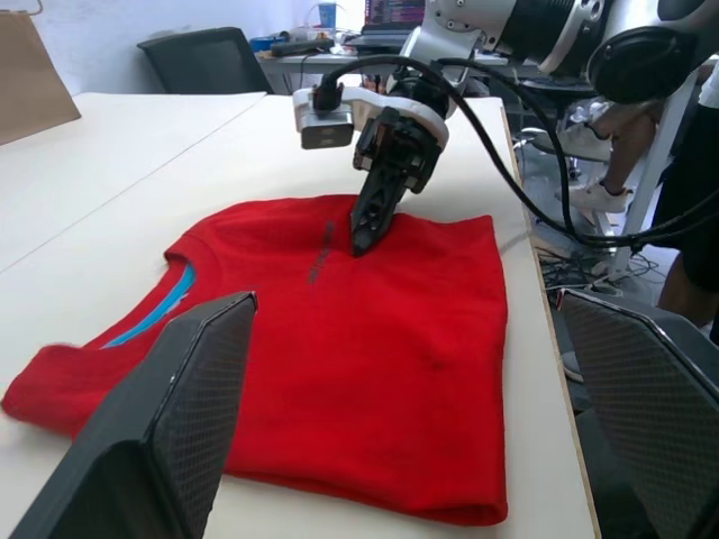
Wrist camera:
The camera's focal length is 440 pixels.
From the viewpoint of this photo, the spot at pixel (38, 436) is 196 mm away.
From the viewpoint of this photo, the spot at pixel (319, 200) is 354 mm away.
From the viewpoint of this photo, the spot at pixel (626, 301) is 84 mm away.
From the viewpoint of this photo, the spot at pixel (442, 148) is 320 mm away.
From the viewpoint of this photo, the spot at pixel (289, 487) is 174 mm away.
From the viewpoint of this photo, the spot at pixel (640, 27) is 266 mm away.
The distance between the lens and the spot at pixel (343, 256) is 302 mm.
